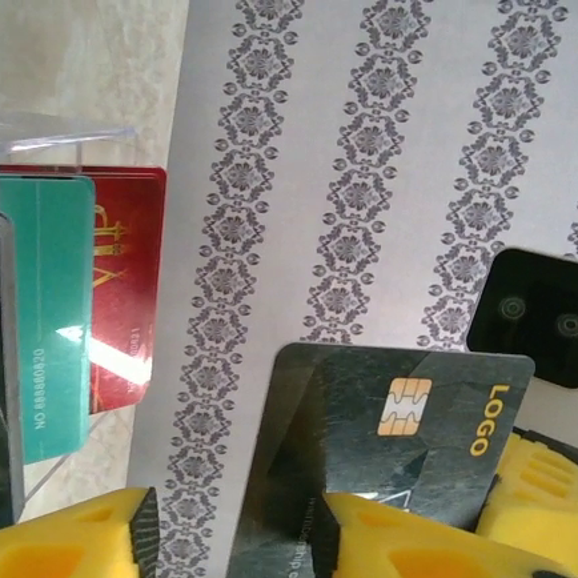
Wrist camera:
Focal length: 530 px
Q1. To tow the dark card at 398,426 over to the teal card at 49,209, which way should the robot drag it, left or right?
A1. Left

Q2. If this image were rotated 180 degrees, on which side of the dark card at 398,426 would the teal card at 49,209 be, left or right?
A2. Right

